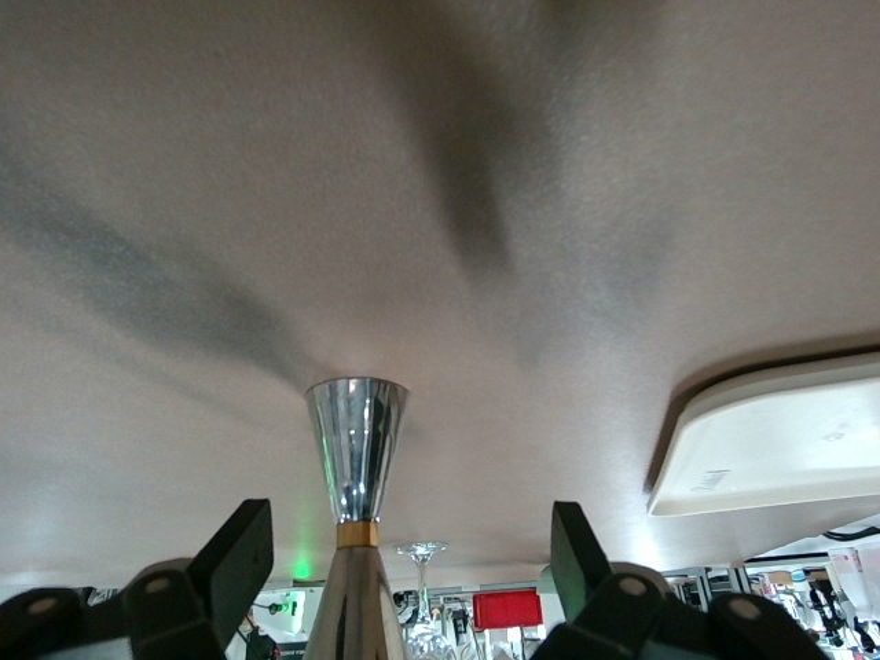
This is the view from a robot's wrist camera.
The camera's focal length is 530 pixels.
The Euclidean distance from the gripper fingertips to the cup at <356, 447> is 4cm.
